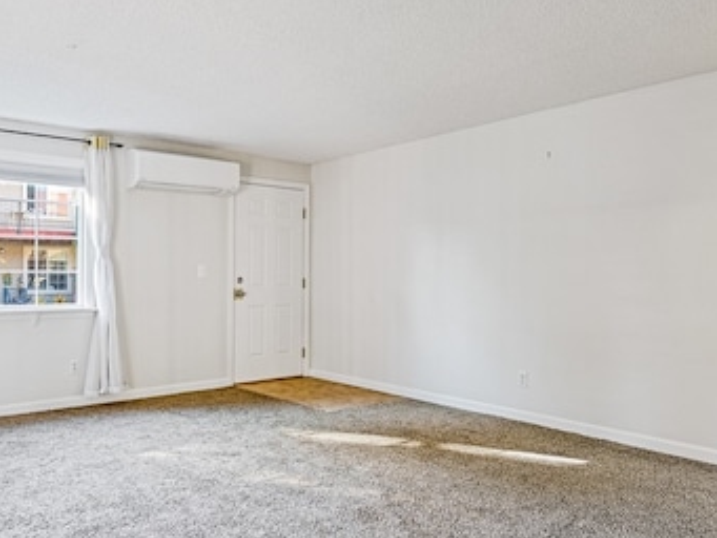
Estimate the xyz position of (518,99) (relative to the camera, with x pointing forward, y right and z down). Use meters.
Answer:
(4.58, 1.08, -1.20)

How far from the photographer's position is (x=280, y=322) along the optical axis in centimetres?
650

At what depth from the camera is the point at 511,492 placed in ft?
11.1

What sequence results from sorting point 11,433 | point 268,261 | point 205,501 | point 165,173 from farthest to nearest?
point 268,261, point 165,173, point 11,433, point 205,501

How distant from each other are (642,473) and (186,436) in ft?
9.31

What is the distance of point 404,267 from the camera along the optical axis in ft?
19.2

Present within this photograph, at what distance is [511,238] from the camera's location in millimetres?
5100

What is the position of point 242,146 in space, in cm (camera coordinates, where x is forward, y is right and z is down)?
(570, -114, -118)

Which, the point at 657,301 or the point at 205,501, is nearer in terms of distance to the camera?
the point at 205,501

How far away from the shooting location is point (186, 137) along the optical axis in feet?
17.4

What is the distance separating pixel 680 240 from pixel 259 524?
10.6 feet

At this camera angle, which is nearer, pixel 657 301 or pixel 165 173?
pixel 657 301

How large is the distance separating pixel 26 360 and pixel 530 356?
159 inches

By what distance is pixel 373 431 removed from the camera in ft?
14.7

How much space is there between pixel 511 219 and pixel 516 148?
56 centimetres

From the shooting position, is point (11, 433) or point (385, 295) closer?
point (11, 433)

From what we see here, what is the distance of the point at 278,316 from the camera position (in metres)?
6.48

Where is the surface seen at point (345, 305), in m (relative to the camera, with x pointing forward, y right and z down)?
(6.41, -0.18, 0.39)

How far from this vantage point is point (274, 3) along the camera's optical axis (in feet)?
9.00

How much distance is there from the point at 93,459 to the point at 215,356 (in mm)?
2426

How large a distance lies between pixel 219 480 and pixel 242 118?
9.12 ft

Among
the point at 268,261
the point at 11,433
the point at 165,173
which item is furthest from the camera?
the point at 268,261

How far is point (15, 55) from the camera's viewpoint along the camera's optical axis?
314cm
